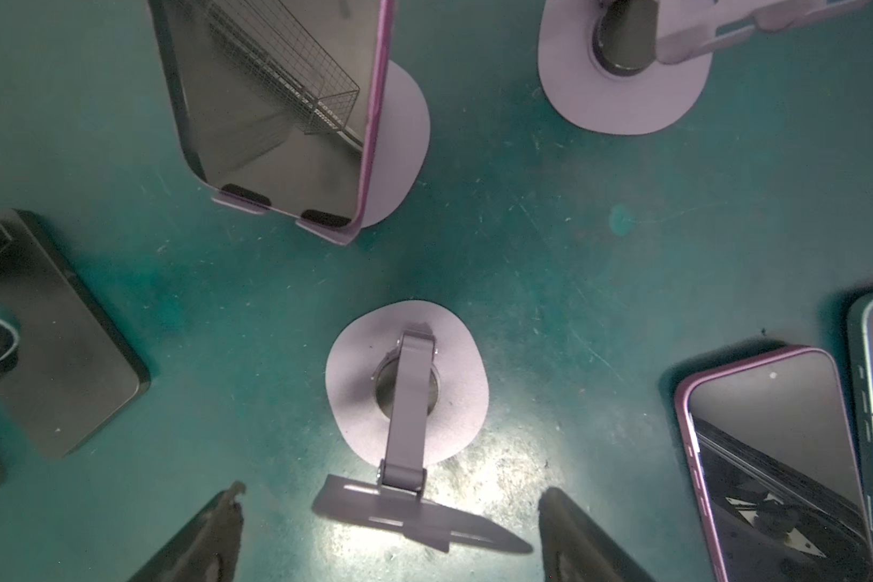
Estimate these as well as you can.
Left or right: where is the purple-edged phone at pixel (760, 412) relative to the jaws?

Right.

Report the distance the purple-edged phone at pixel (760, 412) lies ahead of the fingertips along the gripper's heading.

7.1 cm.

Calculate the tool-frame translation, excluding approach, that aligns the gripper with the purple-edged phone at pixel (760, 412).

18.2 cm right / 3.6 cm down.

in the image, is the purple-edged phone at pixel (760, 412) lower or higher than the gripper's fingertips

Higher.

